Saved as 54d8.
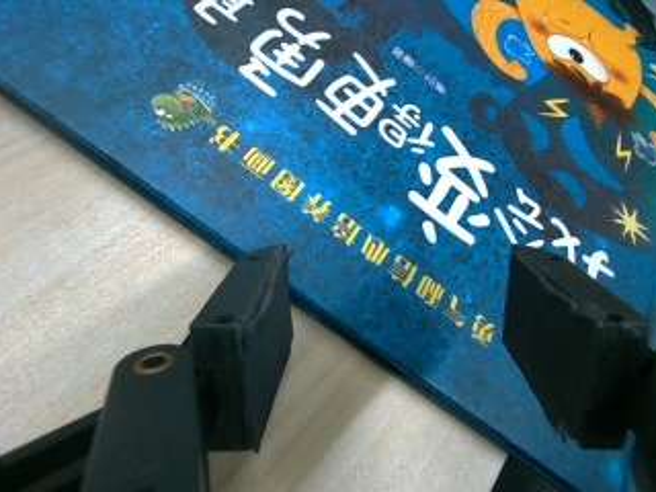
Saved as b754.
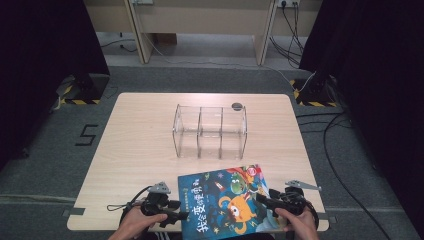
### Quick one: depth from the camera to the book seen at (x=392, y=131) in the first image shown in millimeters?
Around 171 mm

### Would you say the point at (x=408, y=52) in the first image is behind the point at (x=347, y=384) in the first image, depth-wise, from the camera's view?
Yep

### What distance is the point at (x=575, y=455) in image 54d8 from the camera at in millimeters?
Around 135 mm

